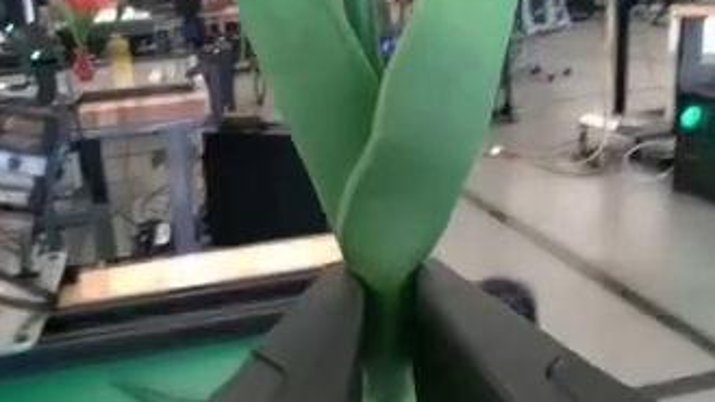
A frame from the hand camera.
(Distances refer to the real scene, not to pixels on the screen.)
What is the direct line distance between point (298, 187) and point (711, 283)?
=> Approx. 1.5 meters.
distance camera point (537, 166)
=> Approx. 4.1 meters.
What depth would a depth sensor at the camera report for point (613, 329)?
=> Approx. 2.3 meters.
